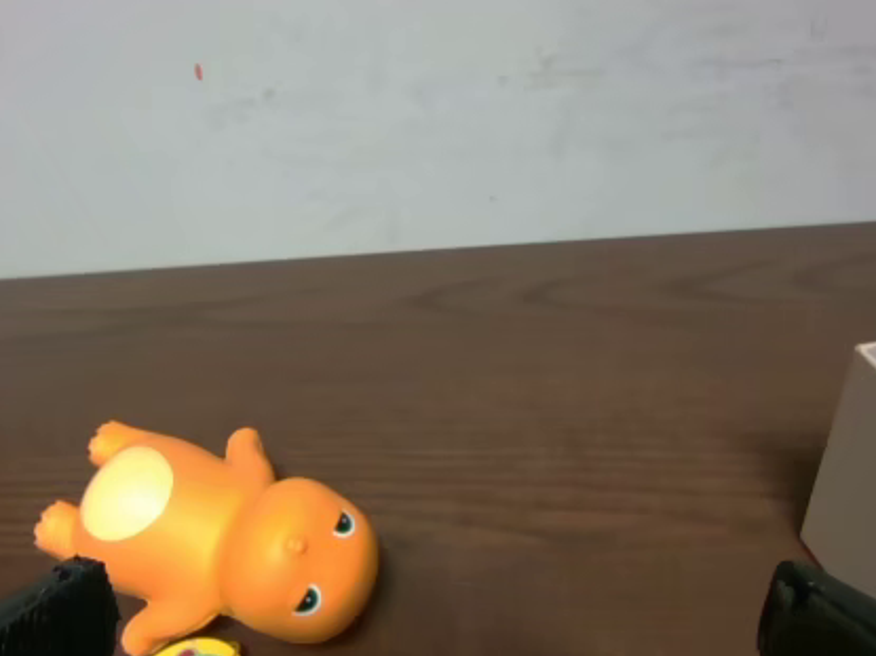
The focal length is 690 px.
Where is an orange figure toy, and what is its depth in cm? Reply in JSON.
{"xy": [218, 543], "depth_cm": 26.4}
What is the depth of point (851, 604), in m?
0.077
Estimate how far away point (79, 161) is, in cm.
58.1
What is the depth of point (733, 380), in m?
0.410
